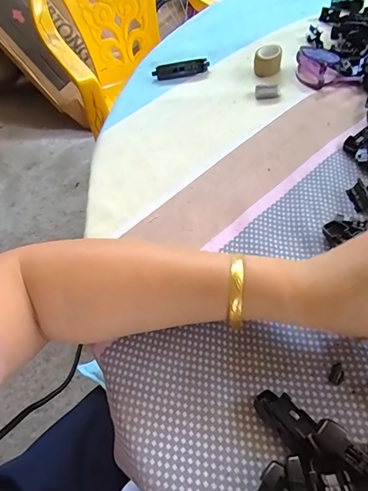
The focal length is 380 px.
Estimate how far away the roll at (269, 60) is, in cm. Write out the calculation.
Edge pixels: (268, 44), (268, 76)
True size ≈ 4.1 cm
Apparent size = 76 − 44 = 32 px
Depth = focal length × true size ÷ apparent size = 380 × 4.1 ÷ 32 = 48.7 cm
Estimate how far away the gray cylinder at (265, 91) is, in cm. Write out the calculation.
Edge pixels: (254, 92), (279, 91)
True size ≈ 2.9 cm
Apparent size = √((279 − 254)² + (92 − 91)²) = 25 px
Depth = focal length × true size ÷ apparent size = 380 × 2.9 ÷ 25 = 44.1 cm
